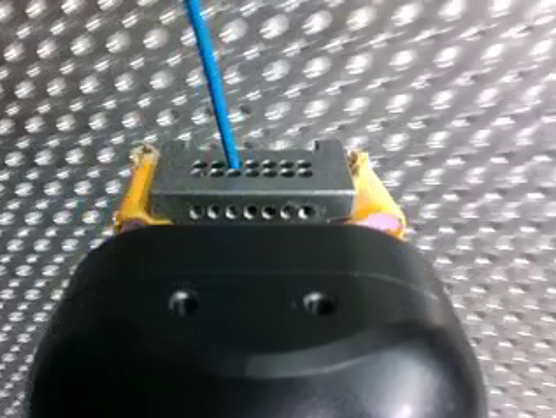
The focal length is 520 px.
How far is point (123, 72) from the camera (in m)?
0.28
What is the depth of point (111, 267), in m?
0.08
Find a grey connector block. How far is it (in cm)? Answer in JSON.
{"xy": [290, 188], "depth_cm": 11.1}
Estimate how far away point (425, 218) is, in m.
0.29
